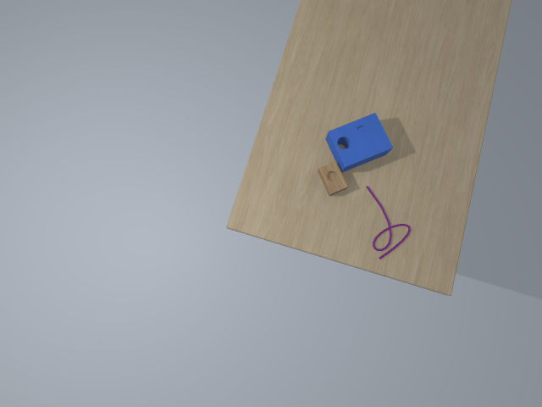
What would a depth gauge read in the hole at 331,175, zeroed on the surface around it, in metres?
0.007
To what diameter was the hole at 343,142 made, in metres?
0.028
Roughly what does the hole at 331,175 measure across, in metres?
0.021
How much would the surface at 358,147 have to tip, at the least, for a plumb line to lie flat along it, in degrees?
90
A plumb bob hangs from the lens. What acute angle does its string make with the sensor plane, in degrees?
80
